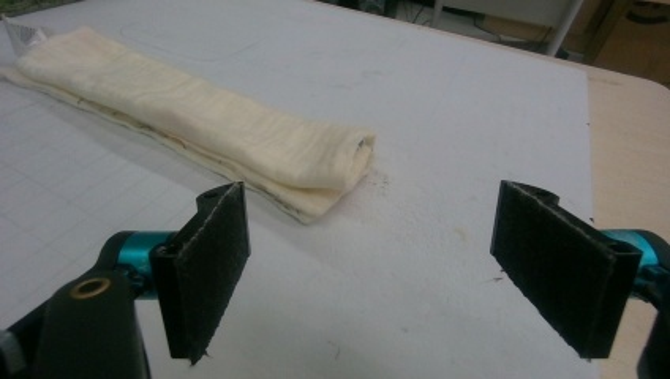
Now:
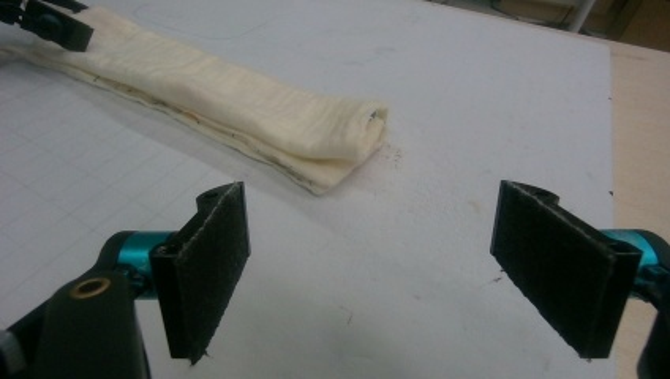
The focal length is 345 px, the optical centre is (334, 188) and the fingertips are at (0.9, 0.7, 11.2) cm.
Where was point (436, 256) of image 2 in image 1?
[424, 286]
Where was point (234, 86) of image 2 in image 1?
[221, 111]
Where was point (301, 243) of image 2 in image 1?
[288, 275]
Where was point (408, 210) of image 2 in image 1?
[396, 239]
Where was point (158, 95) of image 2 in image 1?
[144, 120]
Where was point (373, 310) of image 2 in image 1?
[361, 344]
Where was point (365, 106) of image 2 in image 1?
[353, 134]
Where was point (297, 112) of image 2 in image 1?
[285, 139]
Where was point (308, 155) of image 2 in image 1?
[296, 184]
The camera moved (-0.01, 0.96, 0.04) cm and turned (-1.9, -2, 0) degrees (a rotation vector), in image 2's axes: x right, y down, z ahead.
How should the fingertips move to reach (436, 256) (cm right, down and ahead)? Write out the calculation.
In image 1: (424, 286)
Lens distortion: small
Corrected for the turn = (424, 286) rotated by (1.9, 2, 0) degrees = (436, 275)
Parallax in y = 275 - 256 = 19 px
Pixels from centre = 275 - 188 = 87 px
Depth = (focal length * move down - pixels from centre * move ahead) / parallax = (345 * 0.96 - 87 * 0.04) / 19 = (331.2 - 3.48) / 19 = 327.72 / 19 = 17.2 cm
Right of the camera = (x - centre x) * depth / focal length = (436 - 334) * 17.2 / 345 = 5.1 cm
Down from the camera = (y - centre y) * depth / focal length = (256 - 188) * 17.2 / 345 = 3.4 cm
From the fingertips = (right, down, depth) - fingertips = (5.1, 3.4, 17.2) - (0.9, 0.7, 11.2) = (4.2, 2.7, 6.0) cm
Between the fingers? no
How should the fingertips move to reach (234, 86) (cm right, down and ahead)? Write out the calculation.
In image 1: (221, 111)
Lens distortion: small
Corrected for the turn = (221, 111) rotated by (1.9, 2, 0) degrees = (233, 100)
Parallax in y = 100 - 86 = 14 px
Pixels from centre = 100 - 188 = -88 px
Depth = (focal length * move down - pixels from centre * move ahead) / parallax = (345 * 0.96 - (-88) * 0.04) / 14 = (331.2 - (-3.52)) / 14 = 334.72 / 14 = 23.9 cm
Right of the camera ≈ -7.0 cm
Down from the camera ≈ -7.2 cm
From the fingertips = (right, down, depth) - fingertips = (-7.0, -7.2, 23.9) - (0.9, 0.7, 11.2) = (-7.9, -7.9, 12.7) cm
Between the fingers? no
